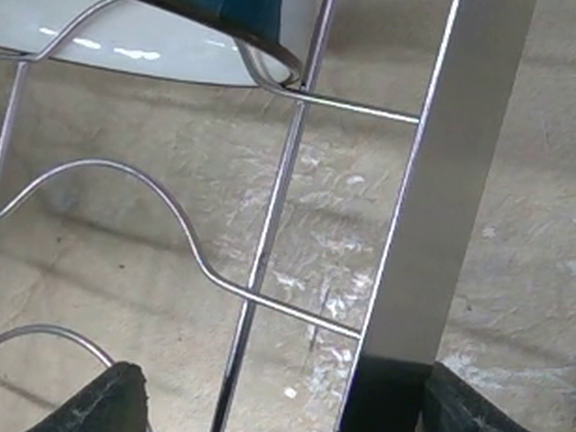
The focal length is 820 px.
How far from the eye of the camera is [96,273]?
240 mm

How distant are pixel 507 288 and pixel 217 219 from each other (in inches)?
3.18

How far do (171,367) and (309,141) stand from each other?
72mm

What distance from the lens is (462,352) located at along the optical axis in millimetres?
181

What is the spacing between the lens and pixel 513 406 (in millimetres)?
174

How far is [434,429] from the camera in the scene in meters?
0.121

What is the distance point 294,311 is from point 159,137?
0.223 feet

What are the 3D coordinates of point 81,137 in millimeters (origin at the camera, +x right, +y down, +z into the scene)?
(-63, -23, 250)

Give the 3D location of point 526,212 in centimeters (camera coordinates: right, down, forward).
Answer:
(5.2, -0.1, 17.9)

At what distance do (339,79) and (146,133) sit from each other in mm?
62

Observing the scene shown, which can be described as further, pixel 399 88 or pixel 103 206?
pixel 103 206

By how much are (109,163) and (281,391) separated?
8.8 cm

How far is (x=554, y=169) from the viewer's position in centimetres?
17.8

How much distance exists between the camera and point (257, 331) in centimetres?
21.0

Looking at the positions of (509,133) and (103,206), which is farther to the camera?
(103,206)

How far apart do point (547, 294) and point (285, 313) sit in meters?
0.065

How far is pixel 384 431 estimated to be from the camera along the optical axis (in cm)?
12.6

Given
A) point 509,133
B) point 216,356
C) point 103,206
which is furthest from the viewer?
point 103,206

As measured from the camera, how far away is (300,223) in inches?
8.19

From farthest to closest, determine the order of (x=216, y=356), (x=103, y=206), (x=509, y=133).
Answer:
(x=103, y=206) > (x=216, y=356) > (x=509, y=133)

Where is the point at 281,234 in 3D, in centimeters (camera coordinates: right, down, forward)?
(-0.2, 0.5, 21.1)

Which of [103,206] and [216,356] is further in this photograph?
[103,206]

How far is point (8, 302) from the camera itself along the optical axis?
10.10 inches
